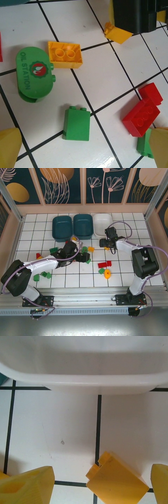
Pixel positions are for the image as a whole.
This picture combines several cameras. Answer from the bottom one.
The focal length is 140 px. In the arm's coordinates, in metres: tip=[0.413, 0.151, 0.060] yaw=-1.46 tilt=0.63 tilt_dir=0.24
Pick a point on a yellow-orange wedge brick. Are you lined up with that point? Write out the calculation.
Yellow-orange wedge brick: at (115, 478)
Where the gripper would land if it went straight down: (104, 466)
Offset right in the image ≈ 0.010 m
Offset up in the image ≈ -0.010 m
Image right, in the arm's axes = (cos(yaw), sin(yaw)) = (cos(-1.46), sin(-1.46)) = (0.111, -0.994)
Image up, in the arm's axes = (-sin(yaw), cos(yaw)) = (0.994, 0.111)
Move = offset right * image right + offset up * image up = 0.010 * (0.111, -0.994) + (-0.010) * (0.994, 0.111) = (-0.009, -0.011) m
Goal = tip + move = (0.413, 0.151) + (-0.009, -0.011) = (0.404, 0.140) m
Length of the move = sqrt((-0.009)^2 + (-0.011)^2) = 0.014 m
Lined up (within 0.02 m)? 0.014 < 0.02, so yes
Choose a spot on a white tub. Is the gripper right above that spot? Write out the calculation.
White tub: at (98, 381)
Where the gripper would land if it went straight down: (104, 466)
Offset right in the image ≈ 0.001 m
Offset up in the image ≈ 0.055 m
Image right, in the arm's axes = (cos(yaw), sin(yaw)) = (cos(-1.46), sin(-1.46)) = (0.111, -0.994)
Image up, in the arm's axes = (-sin(yaw), cos(yaw)) = (0.994, 0.111)
Move = offset right * image right + offset up * image up = 0.001 * (0.111, -0.994) + 0.055 * (0.994, 0.111) = (0.055, 0.005) m
Goal = tip + move = (0.413, 0.151) + (0.055, 0.005) = (0.468, 0.156) m
Length of the move = sqrt(0.055^2 + 0.005^2) = 0.055 m
Lined up (within 0.02 m)? 0.055 >= 0.02, so no
